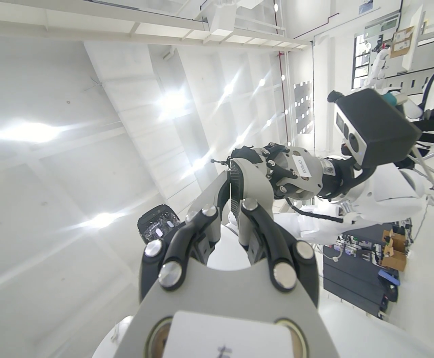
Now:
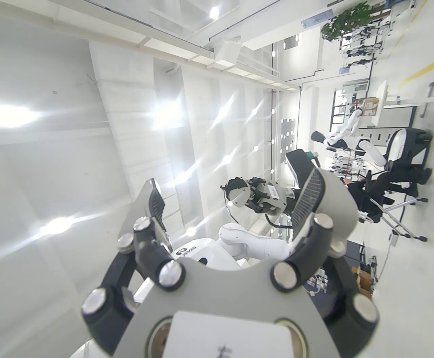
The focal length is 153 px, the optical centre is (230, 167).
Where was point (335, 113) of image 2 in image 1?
[357, 65]
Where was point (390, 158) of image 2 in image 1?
[427, 108]
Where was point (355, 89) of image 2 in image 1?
[382, 29]
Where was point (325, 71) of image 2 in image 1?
[341, 14]
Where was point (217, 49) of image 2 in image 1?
[211, 18]
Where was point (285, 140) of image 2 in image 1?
[301, 107]
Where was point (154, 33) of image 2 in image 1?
[142, 16]
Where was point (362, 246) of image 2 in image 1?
hidden
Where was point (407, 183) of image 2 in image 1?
out of view
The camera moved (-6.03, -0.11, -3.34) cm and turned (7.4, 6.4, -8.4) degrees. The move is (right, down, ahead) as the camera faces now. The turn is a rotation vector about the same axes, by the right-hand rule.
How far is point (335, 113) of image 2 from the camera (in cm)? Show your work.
Match in image 1: (357, 65)
Lens distortion: small
Corrected for the turn = (357, 65) rotated by (-7.4, -6.4, 8.4) degrees = (334, 113)
Shift in x = 334 - 335 = -1 px, too small to triangulate
Estimated depth ~ 651.3 cm
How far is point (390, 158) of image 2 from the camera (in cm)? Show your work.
Match in image 1: (427, 108)
Lens distortion: too large to triangulate
Estimated depth ~ 236.3 cm
